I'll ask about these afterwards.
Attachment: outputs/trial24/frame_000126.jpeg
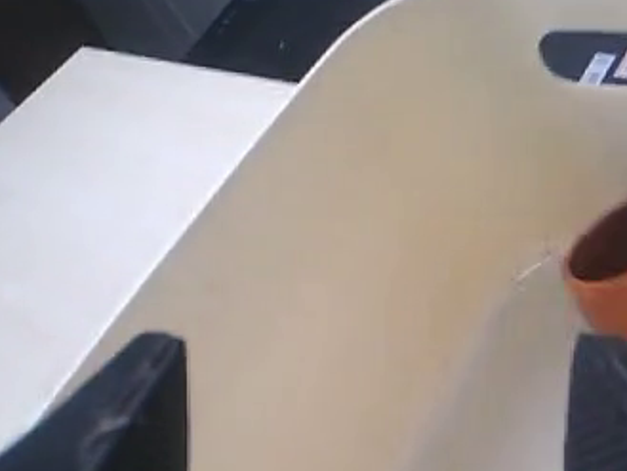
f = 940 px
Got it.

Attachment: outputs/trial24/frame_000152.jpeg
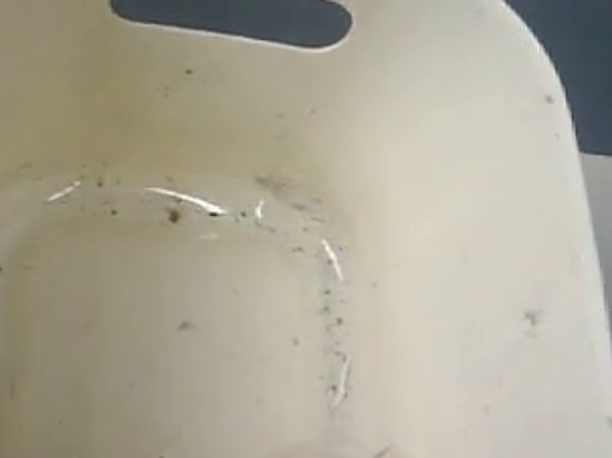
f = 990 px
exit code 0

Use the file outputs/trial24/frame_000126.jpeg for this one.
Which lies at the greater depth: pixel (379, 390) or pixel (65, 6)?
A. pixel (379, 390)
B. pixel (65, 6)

B

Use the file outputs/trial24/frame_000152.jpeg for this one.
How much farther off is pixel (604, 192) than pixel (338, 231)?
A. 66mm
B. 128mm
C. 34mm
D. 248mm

A

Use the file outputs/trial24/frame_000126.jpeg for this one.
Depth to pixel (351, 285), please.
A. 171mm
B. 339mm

B

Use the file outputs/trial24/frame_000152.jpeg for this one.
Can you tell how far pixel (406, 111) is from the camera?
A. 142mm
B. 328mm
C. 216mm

B

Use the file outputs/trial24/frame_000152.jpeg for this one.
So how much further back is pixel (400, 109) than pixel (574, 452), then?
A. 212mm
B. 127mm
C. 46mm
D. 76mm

D

